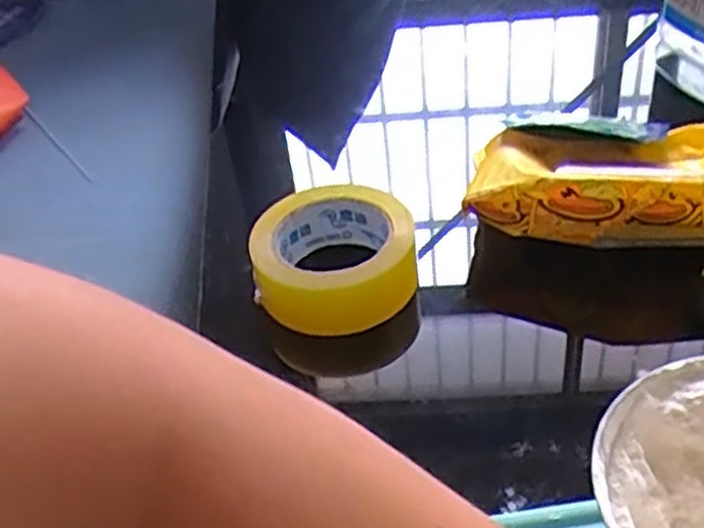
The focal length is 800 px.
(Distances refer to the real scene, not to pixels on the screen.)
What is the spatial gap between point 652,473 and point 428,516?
217 mm

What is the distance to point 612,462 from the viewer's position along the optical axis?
364 mm

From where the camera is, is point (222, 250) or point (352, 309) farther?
point (222, 250)

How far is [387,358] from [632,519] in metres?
0.217

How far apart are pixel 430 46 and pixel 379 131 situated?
432 millimetres

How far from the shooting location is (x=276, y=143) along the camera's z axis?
1.956 metres

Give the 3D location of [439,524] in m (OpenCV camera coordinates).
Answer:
(0.021, 0.064, 0.196)

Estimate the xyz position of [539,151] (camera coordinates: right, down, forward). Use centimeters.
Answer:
(13.6, -8.2, 58.3)

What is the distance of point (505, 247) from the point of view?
0.549 m

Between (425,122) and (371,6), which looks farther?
(425,122)

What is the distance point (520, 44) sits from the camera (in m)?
2.411

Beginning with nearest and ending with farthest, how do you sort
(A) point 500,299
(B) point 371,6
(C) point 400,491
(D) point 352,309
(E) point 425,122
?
(C) point 400,491, (D) point 352,309, (A) point 500,299, (B) point 371,6, (E) point 425,122

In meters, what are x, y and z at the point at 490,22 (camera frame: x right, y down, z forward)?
(0.398, -0.690, 2.295)

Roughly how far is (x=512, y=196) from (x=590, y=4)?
1.935 meters

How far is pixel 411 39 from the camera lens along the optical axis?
7.385ft

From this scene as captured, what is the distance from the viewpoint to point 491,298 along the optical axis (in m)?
0.578

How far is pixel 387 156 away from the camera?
2.788 metres

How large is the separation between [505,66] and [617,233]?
2.066 m

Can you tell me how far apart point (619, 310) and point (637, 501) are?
0.760 feet

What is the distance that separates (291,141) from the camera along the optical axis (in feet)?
6.996

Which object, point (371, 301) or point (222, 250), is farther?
point (222, 250)

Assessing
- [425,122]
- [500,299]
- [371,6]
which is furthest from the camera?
[425,122]

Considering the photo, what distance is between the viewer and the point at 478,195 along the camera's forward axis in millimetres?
531
